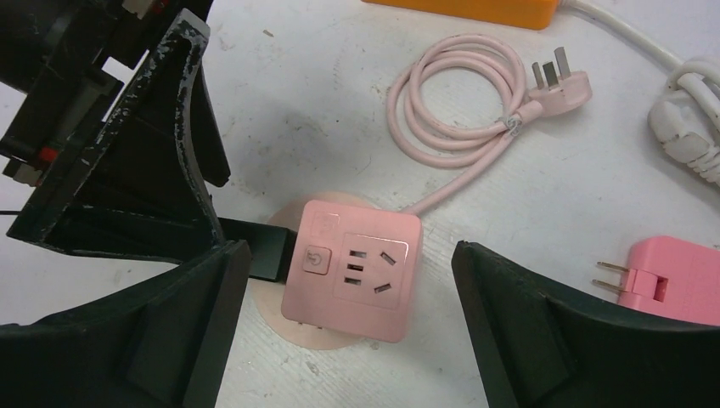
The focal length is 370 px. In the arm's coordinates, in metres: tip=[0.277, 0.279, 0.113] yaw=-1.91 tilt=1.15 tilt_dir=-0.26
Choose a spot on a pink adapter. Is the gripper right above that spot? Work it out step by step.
Pink adapter: at (358, 246)
Going straight down, the gripper lands at: (360, 256)
Gap right in the picture ≈ -0.001 m
Gap up in the picture ≈ 0.005 m
Picture right, in the arm's axes = (cos(yaw), sin(yaw)) = (cos(-1.91), sin(-1.91)) = (-0.333, -0.943)
Picture up, in the arm's axes = (-sin(yaw), cos(yaw)) = (0.943, -0.333)
Move = gap right × picture right + gap up × picture up = -0.001 × (-0.333, -0.943) + 0.005 × (0.943, -0.333) = (0.005, -0.001) m
Goal = tip + move = (0.277, 0.279) + (0.005, -0.001) = (0.282, 0.278) m
Length of the move = √(0.005² + (-0.001)²) = 0.005 m
Lined up (within 0.02 m)? 0.005 < 0.02, so yes
